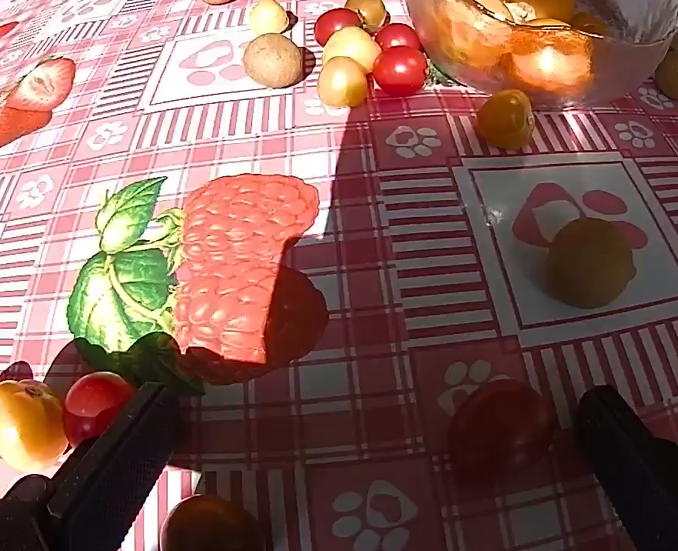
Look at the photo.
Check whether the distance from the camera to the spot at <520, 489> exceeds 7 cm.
yes
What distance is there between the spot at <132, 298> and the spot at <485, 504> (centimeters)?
Straight line: 11.4 cm.
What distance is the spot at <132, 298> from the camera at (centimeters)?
That's 13.7 cm.
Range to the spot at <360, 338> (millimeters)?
Estimated at 125 mm.
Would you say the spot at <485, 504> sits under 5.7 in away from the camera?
yes
